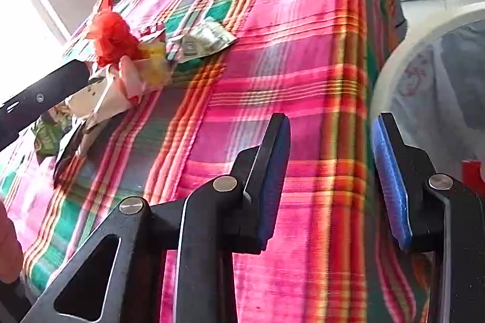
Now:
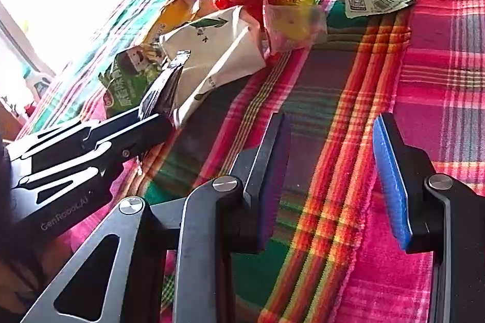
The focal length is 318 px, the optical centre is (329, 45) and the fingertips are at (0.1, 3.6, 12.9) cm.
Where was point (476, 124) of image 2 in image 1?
[252, 132]
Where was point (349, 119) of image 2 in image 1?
[172, 138]
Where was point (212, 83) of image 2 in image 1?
[94, 120]
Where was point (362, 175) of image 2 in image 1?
[172, 177]
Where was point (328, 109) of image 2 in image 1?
[162, 132]
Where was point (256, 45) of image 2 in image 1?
[120, 91]
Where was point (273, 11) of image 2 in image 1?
[133, 65]
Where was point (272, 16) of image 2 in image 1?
[130, 69]
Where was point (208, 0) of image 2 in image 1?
[95, 62]
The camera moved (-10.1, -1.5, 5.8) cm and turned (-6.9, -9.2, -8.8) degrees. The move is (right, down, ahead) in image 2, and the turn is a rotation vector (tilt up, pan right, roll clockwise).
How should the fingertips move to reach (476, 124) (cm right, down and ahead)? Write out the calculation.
In image 1: (252, 132)
Lens distortion: too large to triangulate
Depth by eye ≈ 15.1 cm
Right of the camera ≈ 7.8 cm
Down from the camera ≈ 4.2 cm
From the fingertips = (right, down, depth) - fingertips = (7.8, 4.2, 15.1) - (0.1, 3.6, 12.9) = (7.7, 0.6, 2.2) cm
Between the fingers? no
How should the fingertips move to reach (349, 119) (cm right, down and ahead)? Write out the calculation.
In image 1: (172, 138)
Lens distortion: too large to triangulate
Depth by eye ≈ 17.8 cm
Right of the camera ≈ 1.2 cm
Down from the camera ≈ 4.3 cm
From the fingertips = (right, down, depth) - fingertips = (1.2, 4.3, 17.8) - (0.1, 3.6, 12.9) = (1.1, 0.7, 4.9) cm
Between the fingers? no
